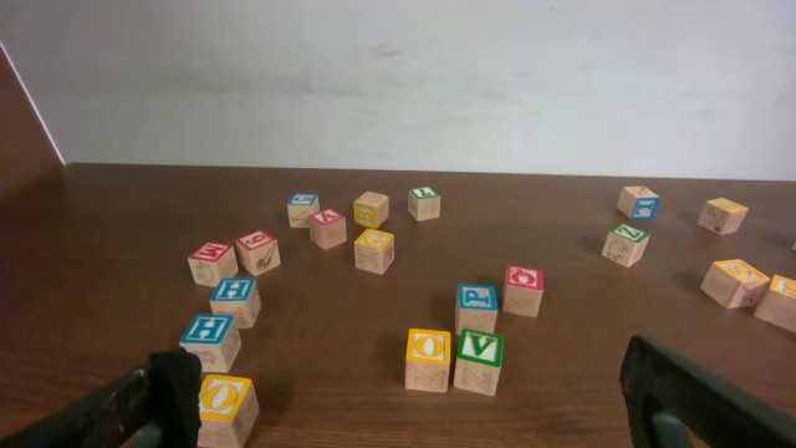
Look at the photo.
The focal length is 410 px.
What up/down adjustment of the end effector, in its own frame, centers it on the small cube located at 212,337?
Down 12.4 cm
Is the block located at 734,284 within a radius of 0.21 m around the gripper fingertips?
No
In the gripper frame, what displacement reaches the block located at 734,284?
Right 29.6 cm; down 13.0 cm; forward 22.3 cm
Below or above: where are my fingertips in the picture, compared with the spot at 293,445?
Above
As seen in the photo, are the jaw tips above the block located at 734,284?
No
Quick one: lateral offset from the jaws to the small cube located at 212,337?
Left 13.1 cm
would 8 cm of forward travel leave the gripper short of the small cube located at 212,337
Yes
